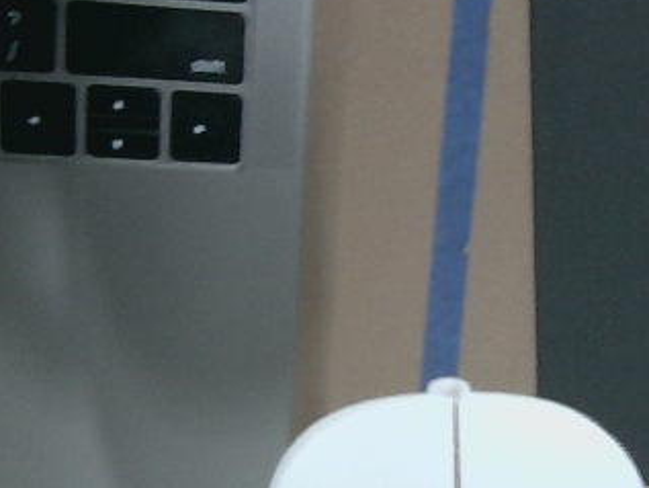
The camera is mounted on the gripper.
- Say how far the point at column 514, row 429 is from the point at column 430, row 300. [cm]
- 12cm
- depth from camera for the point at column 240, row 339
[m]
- 0.24m
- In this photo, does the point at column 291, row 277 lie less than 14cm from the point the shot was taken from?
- no
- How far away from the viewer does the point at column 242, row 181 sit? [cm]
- 24cm
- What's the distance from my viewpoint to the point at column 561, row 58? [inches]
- 10in
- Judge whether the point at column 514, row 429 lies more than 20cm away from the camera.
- no
